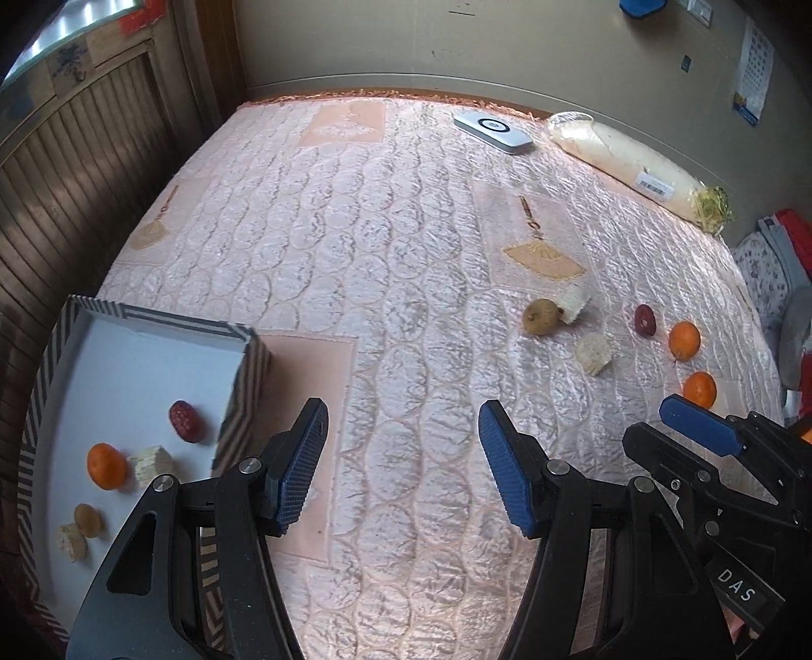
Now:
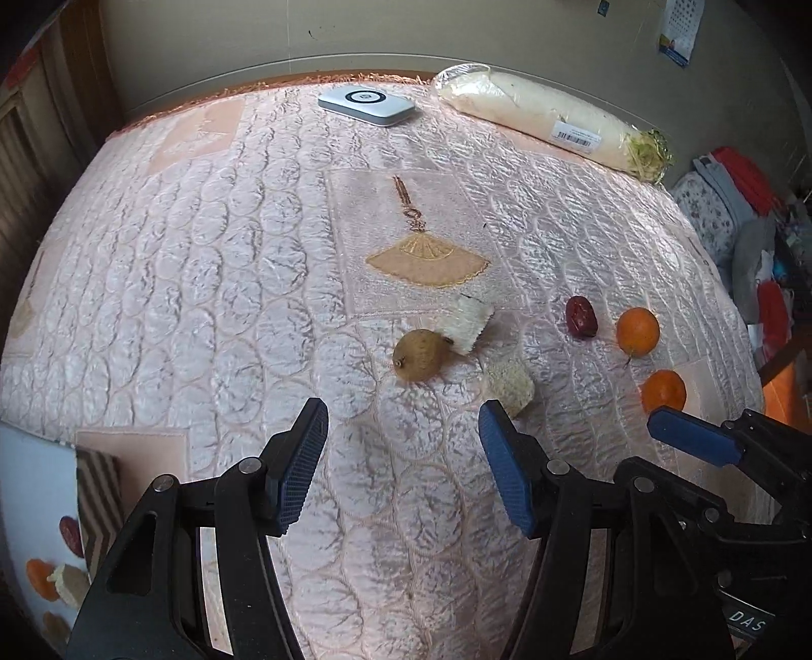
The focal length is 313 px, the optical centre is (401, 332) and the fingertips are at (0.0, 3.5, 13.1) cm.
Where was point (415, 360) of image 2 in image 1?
[542, 316]
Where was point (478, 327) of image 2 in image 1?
[582, 304]
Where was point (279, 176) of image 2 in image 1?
[432, 175]
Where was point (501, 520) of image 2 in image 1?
[580, 447]
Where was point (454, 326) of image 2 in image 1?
[566, 301]
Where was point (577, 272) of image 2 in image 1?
[645, 290]
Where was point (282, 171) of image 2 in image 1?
[435, 171]
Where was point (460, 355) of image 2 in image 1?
[565, 323]
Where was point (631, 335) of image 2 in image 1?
[679, 341]
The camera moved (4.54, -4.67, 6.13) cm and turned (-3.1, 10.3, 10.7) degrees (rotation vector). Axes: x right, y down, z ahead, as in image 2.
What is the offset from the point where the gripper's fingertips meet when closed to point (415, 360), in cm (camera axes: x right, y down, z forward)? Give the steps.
Match in image 1: (542, 316)
Lens distortion: small
Corrected for the turn = (542, 316) rotated by (3.1, -10.3, -10.7) degrees = (473, 281)
Shift in y = 281 - 360 = -79 px
Pixels from centre = 281 - 332 = -51 px
Depth = (focal length × move down - pixels from centre × move ahead) / shift = (313 × (-4.67) - (-51) × 6.13) / (-79) = (-1461.71 - (-312.63)) / (-79) = -1149.08 / (-79) = 14.5 cm
Right of the camera = (x - centre x) × depth / focal length = (415 - 401) × 14.5 / 313 = 0.6 cm
Down from the camera = (y - centre y) × depth / focal length = (360 - 332) × 14.5 / 313 = 1.3 cm
From the fingertips = (right, down, depth) - fingertips = (0.6, 1.3, 14.5) - (0.0, 3.5, 13.1) = (0.6, -2.2, 1.4) cm
Would closing now pinch that exact spot? no
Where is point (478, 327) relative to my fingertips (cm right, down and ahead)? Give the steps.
Match in image 1: (582, 304)
Lens distortion: too large to triangulate
Depth ≈ 14.3 cm
Right of the camera = (x - centre x) × depth / focal length = (478 - 401) × 14.3 / 313 = 3.5 cm
Down from the camera = (y - centre y) × depth / focal length = (327 - 332) × 14.3 / 313 = -0.2 cm
From the fingertips = (right, down, depth) - fingertips = (3.5, -0.2, 14.3) - (0.0, 3.5, 13.1) = (3.5, -3.7, 1.2) cm
Would closing now pinch that exact spot? no
